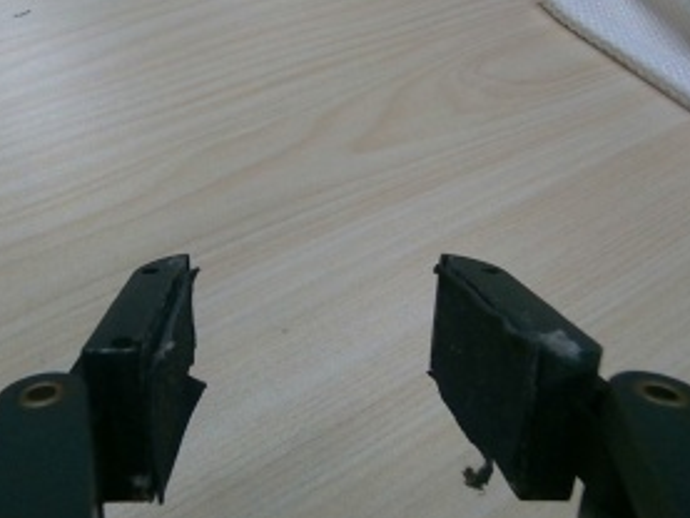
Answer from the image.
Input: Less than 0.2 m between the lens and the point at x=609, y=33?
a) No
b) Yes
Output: a
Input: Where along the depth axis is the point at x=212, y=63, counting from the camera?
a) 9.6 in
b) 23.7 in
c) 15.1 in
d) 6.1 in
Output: a
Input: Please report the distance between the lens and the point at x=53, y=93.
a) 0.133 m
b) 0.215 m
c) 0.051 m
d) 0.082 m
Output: b
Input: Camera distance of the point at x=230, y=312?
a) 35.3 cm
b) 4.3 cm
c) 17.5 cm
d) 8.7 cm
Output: c
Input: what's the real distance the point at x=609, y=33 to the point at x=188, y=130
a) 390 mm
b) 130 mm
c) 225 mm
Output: c
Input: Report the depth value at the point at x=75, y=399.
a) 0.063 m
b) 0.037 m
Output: a
